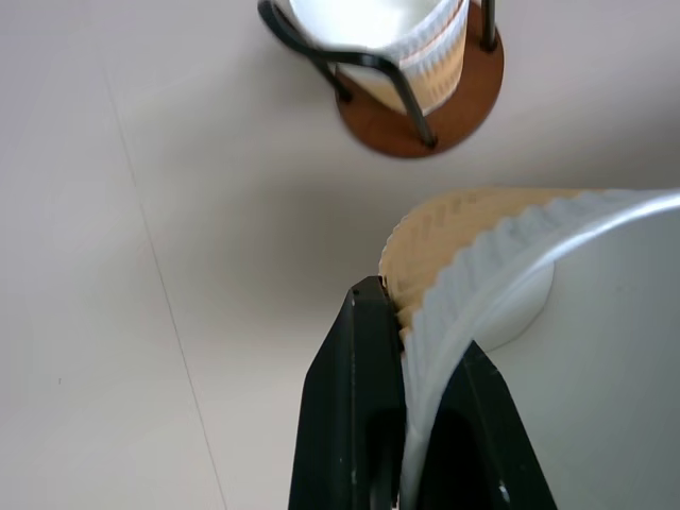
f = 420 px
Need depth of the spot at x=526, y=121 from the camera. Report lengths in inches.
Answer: 9.8 inches.
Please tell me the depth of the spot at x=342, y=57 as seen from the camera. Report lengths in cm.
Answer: 15.5 centimetres.
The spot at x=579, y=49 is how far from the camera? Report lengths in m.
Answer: 0.239 metres.
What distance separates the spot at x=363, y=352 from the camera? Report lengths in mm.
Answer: 64 millimetres.
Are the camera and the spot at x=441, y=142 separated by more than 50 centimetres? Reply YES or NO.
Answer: NO.
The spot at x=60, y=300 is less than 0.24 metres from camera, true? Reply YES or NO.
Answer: NO.
